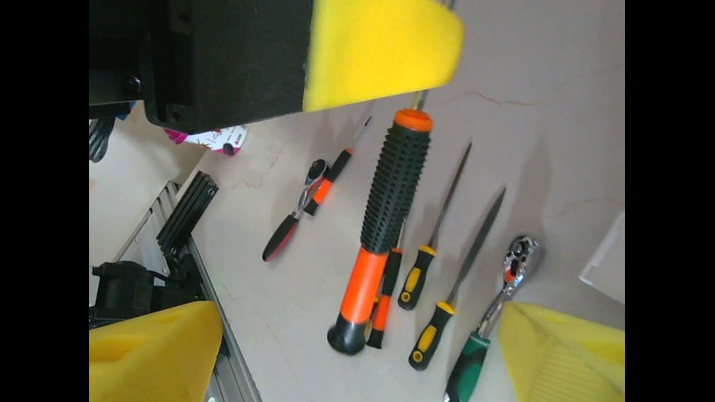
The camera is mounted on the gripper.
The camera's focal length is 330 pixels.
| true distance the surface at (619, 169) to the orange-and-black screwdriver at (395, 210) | 24.4 centimetres |
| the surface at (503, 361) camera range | 25.0 centimetres |
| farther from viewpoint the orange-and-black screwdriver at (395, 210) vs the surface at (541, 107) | the surface at (541, 107) |
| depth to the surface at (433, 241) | 31.1 centimetres |
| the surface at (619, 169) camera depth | 24.8 centimetres |
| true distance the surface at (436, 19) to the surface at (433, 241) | 25.8 centimetres |
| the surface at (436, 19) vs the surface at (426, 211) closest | the surface at (436, 19) |
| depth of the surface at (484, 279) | 27.7 centimetres |
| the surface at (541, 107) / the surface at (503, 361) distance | 22.0 centimetres |
